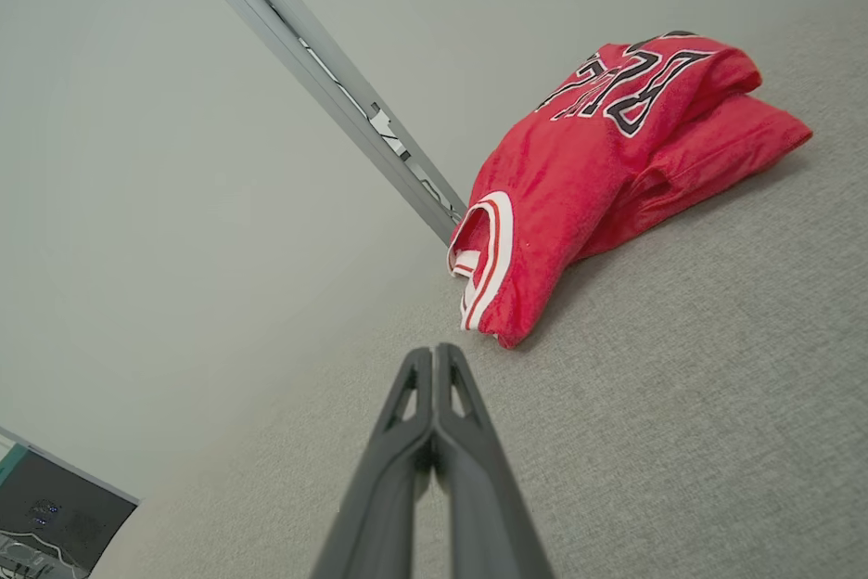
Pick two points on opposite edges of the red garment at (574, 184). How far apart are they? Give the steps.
Actual size ≈ 23.8 cm
Edges: (451, 271), (750, 61)
Size in pixels = √((750 - 451)² + (271 - 61)²) = 365 px
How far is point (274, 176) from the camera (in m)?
0.69
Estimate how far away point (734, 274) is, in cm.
20.7
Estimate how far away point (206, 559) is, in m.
0.37
